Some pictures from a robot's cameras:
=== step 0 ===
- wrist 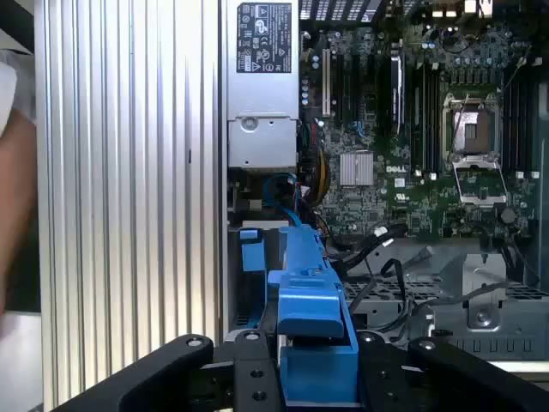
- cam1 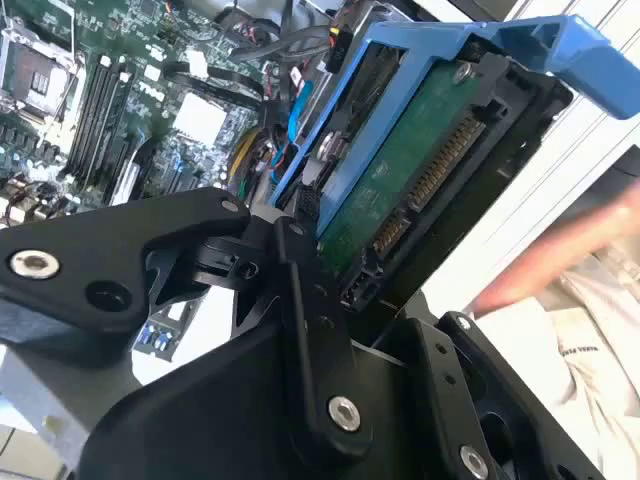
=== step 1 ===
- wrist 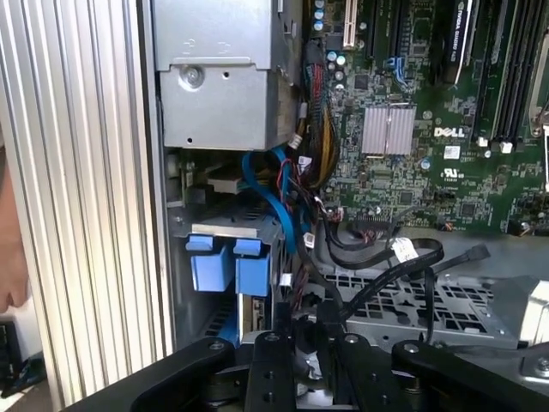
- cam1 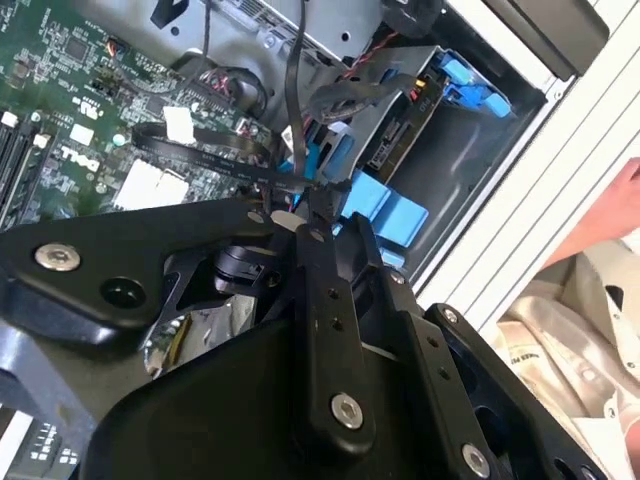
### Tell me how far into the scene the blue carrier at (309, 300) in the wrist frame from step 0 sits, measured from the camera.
109 mm

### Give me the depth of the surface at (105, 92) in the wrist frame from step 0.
480 mm

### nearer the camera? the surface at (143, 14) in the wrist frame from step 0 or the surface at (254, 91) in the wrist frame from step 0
The surface at (254, 91) in the wrist frame from step 0

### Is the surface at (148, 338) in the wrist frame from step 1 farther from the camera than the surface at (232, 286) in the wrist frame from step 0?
Yes

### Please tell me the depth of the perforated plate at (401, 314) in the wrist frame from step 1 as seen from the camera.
296 mm

